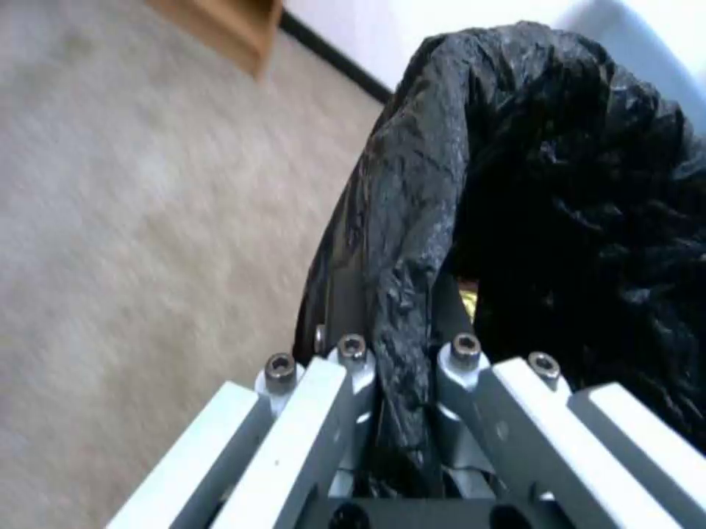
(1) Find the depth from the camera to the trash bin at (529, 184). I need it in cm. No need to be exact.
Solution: 20
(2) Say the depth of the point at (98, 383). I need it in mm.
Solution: 397
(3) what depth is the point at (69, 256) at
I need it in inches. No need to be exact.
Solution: 18
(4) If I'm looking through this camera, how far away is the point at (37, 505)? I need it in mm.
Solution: 325
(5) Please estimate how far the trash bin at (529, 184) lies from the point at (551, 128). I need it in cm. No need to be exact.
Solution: 3
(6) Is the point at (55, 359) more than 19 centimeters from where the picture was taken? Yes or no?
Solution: yes
